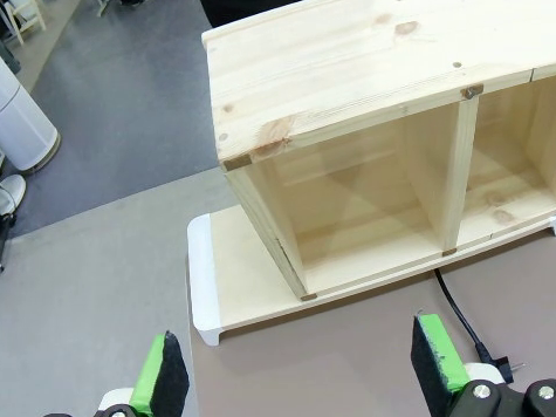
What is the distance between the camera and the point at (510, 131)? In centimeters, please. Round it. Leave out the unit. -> 57
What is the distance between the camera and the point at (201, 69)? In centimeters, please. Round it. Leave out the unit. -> 255
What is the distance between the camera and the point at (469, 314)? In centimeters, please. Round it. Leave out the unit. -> 52
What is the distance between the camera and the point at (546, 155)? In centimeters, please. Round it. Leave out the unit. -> 49
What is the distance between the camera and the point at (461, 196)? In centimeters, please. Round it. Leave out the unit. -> 42
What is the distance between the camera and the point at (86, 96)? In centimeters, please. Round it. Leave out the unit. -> 280
